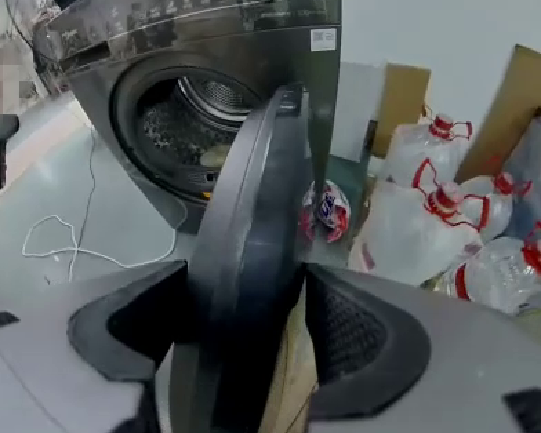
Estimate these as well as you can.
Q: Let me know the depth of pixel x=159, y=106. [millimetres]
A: approximately 602 mm
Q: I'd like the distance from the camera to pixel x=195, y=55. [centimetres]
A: approximately 25.1 cm
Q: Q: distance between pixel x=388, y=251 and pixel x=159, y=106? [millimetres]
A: approximately 865 mm
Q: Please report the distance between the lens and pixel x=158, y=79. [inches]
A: approximately 11.7 in
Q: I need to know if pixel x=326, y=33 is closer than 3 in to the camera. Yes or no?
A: no
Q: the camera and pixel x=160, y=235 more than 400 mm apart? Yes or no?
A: yes
